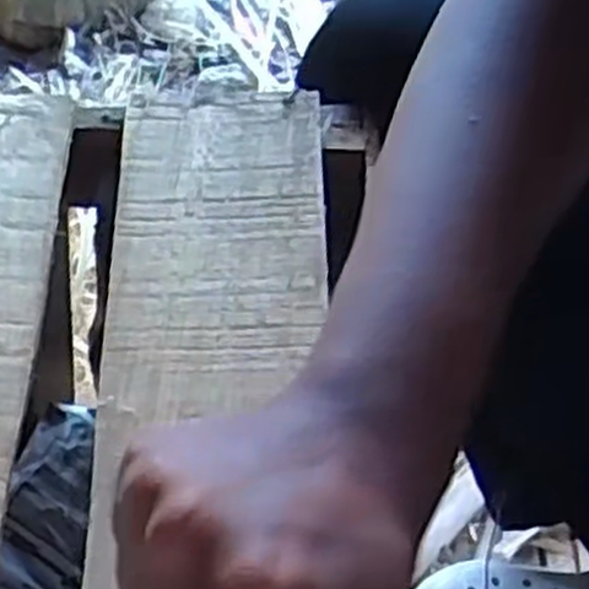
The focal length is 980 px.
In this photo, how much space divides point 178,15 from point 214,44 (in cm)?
6.8

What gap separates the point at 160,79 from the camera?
1.167 m

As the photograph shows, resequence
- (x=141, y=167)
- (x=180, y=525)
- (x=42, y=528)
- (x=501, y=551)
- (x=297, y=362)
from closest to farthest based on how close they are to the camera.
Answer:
1. (x=180, y=525)
2. (x=297, y=362)
3. (x=141, y=167)
4. (x=42, y=528)
5. (x=501, y=551)

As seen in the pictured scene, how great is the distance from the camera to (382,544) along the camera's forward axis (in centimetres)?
25.9

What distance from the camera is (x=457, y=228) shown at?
13.22 inches

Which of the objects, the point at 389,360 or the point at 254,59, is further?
the point at 254,59

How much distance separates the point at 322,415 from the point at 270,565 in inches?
2.74

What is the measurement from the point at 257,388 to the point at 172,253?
0.260ft

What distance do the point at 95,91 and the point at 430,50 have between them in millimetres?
785

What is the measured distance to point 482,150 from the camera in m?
0.350

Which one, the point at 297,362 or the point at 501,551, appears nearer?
the point at 297,362

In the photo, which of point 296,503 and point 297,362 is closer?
point 296,503

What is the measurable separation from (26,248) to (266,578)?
24.2 centimetres

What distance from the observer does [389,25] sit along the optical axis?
1.631 feet

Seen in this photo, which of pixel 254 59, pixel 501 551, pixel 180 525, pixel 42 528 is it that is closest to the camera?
pixel 180 525

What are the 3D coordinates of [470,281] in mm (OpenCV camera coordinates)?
(58, -4, 327)

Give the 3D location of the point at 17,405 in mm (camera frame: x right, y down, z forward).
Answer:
(-107, 43, 375)

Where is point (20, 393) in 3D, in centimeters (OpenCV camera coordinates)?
(-10.7, 3.9, 37.9)

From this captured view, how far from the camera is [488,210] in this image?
0.342 m

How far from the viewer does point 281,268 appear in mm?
421

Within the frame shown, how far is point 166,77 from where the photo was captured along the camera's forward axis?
1.173 meters

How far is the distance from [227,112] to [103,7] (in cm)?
77.4

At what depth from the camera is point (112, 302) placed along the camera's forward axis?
410 millimetres
